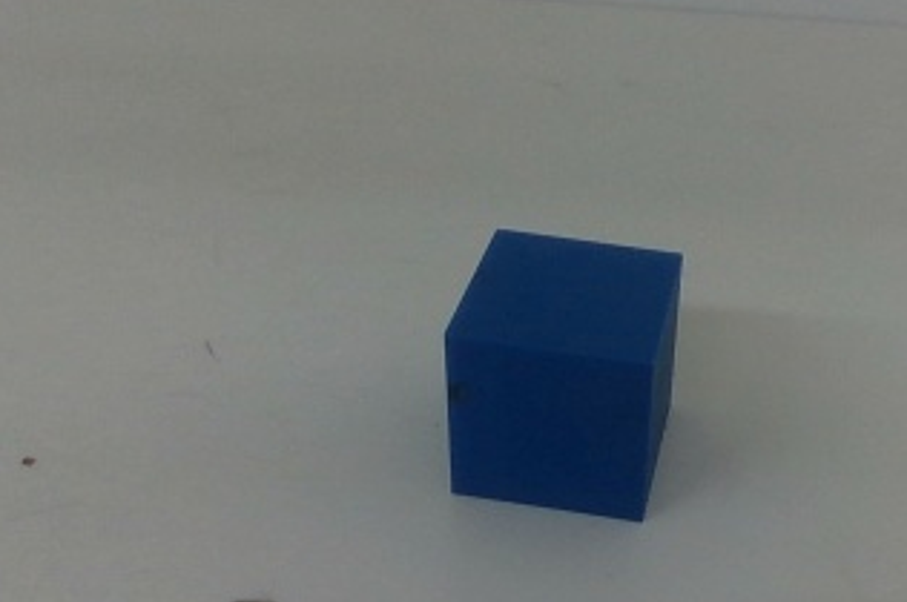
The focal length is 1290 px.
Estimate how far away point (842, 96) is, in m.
0.550
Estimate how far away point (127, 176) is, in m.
0.458
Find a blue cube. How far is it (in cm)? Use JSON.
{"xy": [555, 371], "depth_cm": 30.0}
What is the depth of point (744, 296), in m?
0.414
